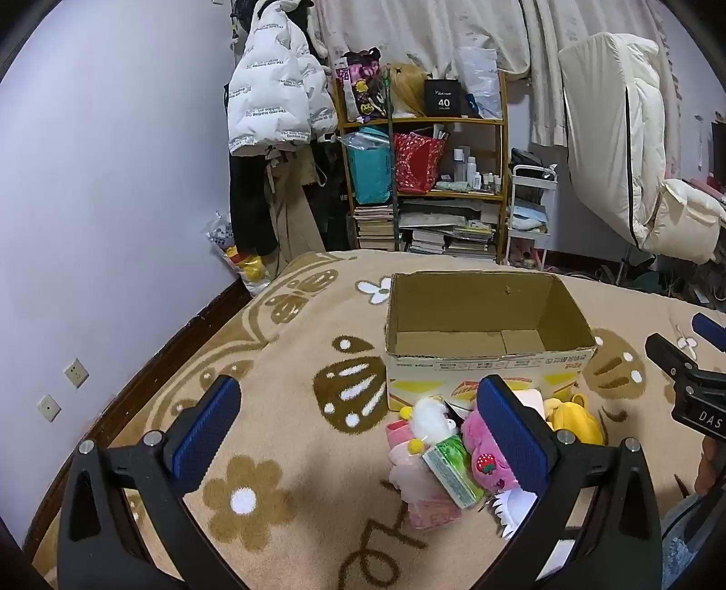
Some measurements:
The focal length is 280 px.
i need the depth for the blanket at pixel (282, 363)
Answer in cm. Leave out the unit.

40.2

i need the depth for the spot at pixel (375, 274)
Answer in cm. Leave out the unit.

58.9

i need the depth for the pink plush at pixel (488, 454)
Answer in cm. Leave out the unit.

19.7

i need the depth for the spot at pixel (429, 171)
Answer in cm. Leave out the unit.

104.7

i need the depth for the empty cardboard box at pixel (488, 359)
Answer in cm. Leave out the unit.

24.3

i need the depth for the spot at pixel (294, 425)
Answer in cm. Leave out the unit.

31.9

